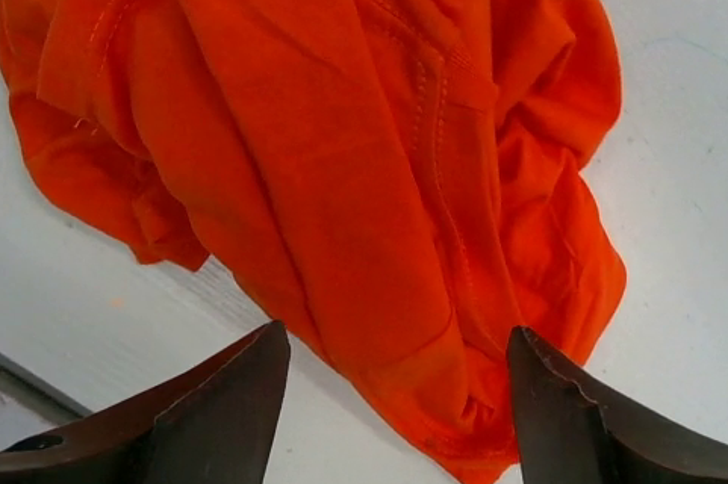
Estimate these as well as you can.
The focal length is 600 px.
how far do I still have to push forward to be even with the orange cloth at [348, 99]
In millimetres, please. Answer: roughly 89 mm
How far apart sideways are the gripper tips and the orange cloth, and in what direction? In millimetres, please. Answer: 18 mm to the left
